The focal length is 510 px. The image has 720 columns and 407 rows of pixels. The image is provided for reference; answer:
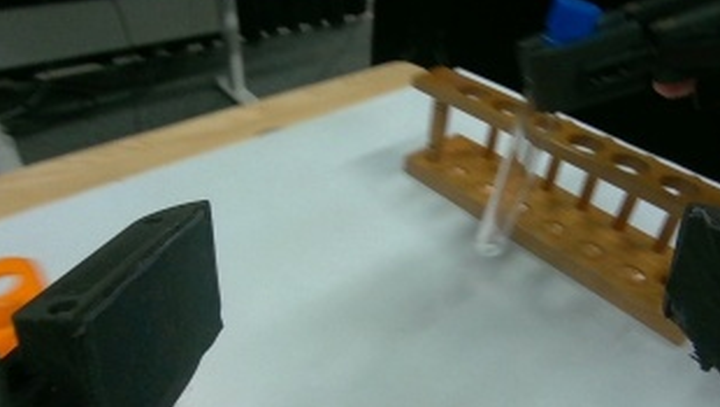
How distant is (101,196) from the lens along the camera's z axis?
1.271 feet

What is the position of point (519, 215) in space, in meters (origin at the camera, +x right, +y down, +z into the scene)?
(0.117, 0.009, 0.361)

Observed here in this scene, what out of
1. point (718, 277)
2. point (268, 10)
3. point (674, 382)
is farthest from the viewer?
point (268, 10)

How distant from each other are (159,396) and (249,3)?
2.42 meters

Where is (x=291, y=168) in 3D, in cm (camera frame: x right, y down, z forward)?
(-5.6, -2.9, 42.6)

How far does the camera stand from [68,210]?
14.70 inches

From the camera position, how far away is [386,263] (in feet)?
1.11

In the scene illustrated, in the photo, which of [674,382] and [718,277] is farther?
[674,382]

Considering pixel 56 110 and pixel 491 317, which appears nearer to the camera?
pixel 491 317

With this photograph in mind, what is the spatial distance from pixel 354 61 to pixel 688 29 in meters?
2.17

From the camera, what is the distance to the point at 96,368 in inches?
2.52

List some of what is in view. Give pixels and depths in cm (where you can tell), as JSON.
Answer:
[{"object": "tube", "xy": [505, 201]}, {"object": "wooden rack", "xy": [586, 201], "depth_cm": 36.3}]

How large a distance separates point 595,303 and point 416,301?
11.6cm

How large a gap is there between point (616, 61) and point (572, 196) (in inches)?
9.03

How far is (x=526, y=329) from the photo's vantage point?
0.29m

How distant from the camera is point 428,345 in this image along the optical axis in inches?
11.23

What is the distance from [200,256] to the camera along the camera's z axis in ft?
0.29

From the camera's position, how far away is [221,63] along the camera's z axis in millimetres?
2156
